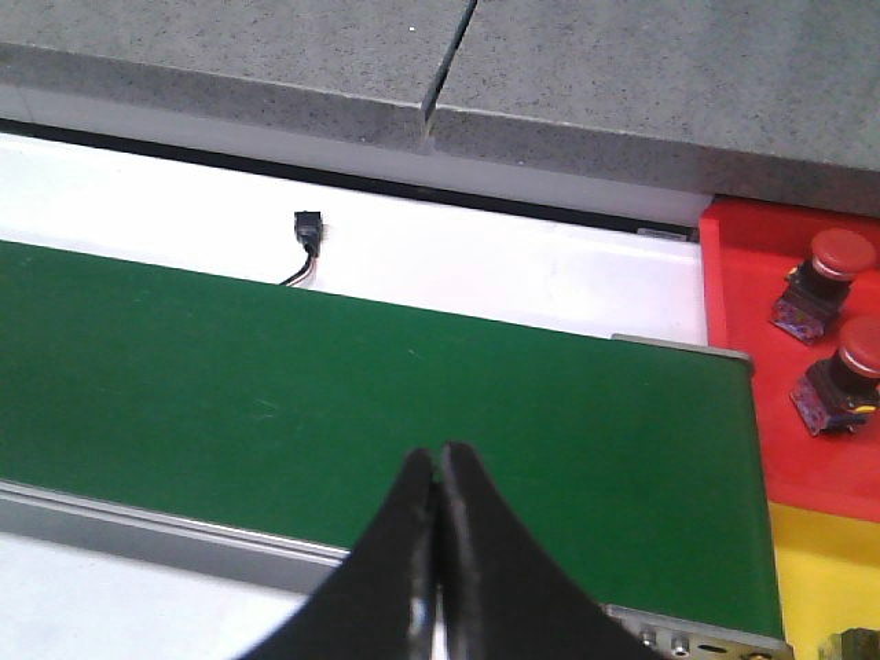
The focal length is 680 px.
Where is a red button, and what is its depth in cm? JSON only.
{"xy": [860, 333], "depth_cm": 38.0}
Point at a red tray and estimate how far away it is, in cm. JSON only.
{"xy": [752, 241], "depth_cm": 51.9}
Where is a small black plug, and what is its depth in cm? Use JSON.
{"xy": [310, 226], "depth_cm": 52.1}
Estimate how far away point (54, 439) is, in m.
0.335
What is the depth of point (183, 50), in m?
0.528
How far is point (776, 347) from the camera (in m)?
0.468
